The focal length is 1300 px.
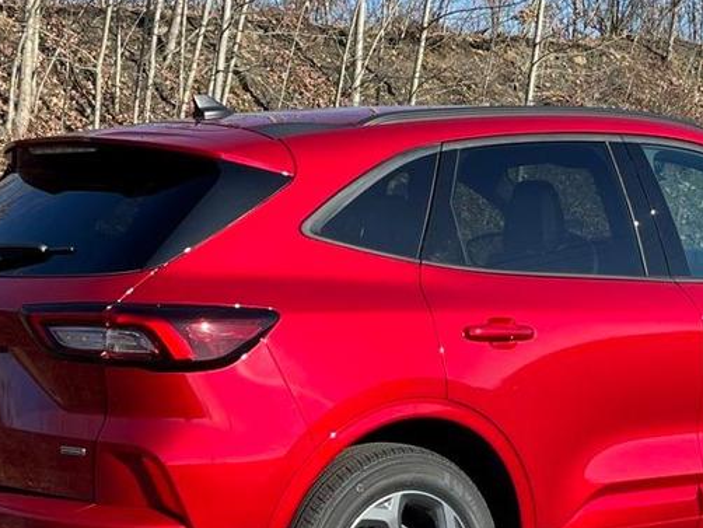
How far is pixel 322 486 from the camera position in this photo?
3.61 m

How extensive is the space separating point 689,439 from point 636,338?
44 cm

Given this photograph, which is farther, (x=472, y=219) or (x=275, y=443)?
(x=472, y=219)

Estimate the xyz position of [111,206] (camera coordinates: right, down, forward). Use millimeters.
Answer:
(-688, -164, 3844)

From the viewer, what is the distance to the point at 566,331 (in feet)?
13.3

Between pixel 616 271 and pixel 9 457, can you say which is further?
pixel 616 271

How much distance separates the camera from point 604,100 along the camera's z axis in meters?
23.7

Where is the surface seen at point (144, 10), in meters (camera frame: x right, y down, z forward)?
(-2.30, -2.84, 15.05)

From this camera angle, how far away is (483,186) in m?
4.22

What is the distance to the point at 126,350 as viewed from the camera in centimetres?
343

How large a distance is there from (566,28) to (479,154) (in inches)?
868

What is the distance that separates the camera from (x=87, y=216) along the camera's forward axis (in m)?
3.86

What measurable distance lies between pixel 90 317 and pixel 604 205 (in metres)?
1.86

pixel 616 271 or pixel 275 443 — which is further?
pixel 616 271

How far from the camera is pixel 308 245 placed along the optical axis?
3.75 m

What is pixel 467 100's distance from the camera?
2172 cm

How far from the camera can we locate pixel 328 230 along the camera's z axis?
150 inches

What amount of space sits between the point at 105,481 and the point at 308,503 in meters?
0.55

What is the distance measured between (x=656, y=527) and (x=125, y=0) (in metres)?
12.1

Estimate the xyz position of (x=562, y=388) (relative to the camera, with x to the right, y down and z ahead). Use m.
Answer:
(0.66, 0.39, 4.03)

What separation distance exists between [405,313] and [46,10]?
45.3 ft
